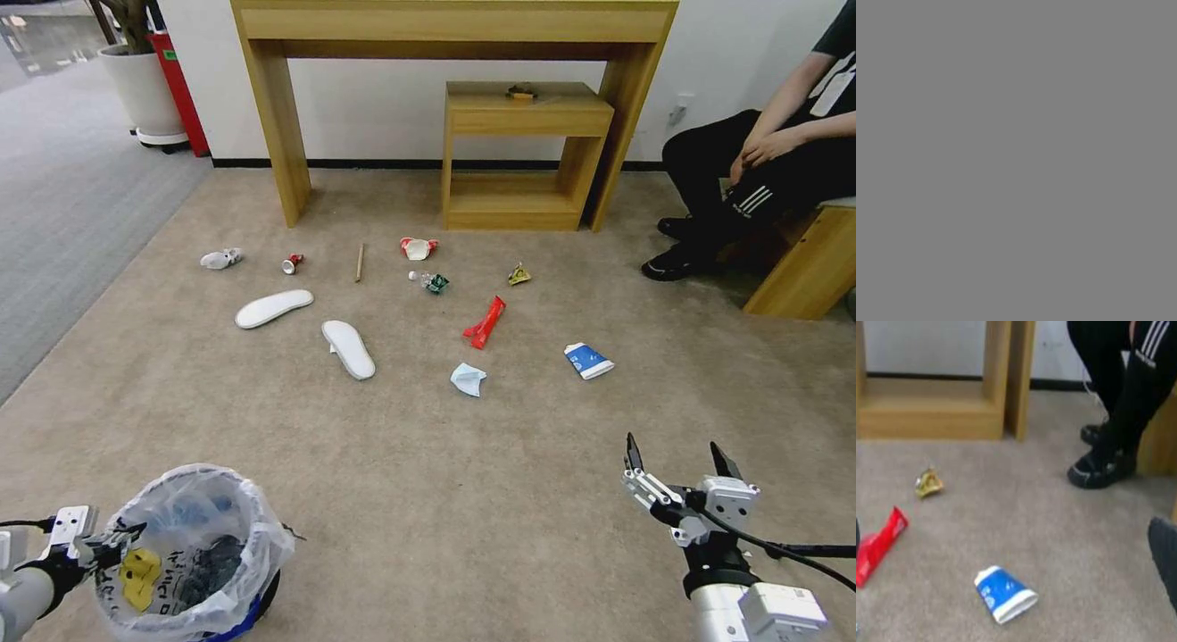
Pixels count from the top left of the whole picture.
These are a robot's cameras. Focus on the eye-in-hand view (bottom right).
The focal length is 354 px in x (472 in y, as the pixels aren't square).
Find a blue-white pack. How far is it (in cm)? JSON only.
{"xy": [1005, 594], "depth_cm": 76.7}
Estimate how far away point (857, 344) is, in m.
1.293
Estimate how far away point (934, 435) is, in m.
1.384
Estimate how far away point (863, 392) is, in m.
1.429
